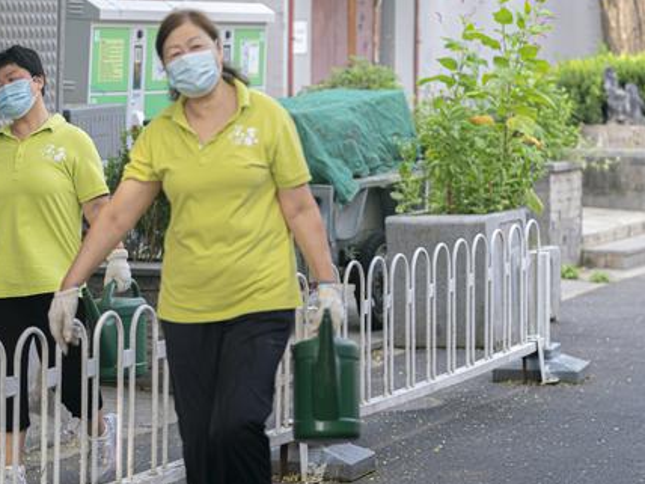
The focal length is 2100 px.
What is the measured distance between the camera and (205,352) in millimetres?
6534

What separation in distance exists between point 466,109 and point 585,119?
838 cm

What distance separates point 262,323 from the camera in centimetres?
648

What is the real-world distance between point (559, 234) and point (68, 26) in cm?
404

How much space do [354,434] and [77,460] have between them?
2.32 metres

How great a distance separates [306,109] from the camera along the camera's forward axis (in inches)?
486

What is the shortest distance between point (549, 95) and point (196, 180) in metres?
6.75

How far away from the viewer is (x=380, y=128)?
1289 cm

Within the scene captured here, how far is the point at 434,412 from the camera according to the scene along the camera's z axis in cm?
1031

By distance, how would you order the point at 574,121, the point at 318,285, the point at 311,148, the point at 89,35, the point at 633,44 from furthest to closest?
1. the point at 633,44
2. the point at 574,121
3. the point at 89,35
4. the point at 311,148
5. the point at 318,285

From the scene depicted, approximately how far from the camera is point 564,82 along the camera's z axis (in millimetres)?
20758

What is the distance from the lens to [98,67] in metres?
14.8

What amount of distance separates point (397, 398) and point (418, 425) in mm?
429

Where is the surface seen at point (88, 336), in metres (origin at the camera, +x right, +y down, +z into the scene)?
(-0.87, 0.35, 7.81)

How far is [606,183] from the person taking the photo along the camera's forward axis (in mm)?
19086

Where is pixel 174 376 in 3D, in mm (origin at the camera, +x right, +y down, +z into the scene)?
(-466, 421, 6573)

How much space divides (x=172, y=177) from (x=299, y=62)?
14921 millimetres

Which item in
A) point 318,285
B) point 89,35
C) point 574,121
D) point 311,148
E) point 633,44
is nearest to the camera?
point 318,285

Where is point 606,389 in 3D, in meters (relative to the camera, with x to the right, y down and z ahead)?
(1.48, 0.77, 10.90)

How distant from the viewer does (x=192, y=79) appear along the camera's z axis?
6.50m

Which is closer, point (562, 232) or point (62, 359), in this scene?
point (62, 359)

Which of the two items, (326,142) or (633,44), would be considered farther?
(633,44)

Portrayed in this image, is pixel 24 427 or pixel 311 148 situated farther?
pixel 311 148
